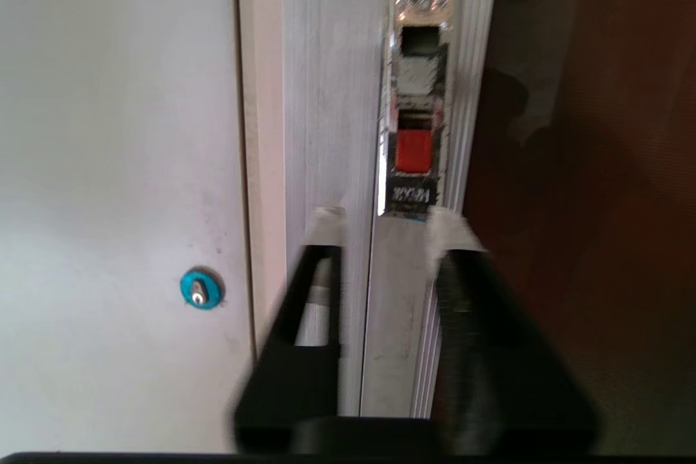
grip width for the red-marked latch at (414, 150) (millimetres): 12
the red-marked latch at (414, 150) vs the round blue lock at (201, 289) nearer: red-marked latch
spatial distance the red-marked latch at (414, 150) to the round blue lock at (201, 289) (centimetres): 38.9
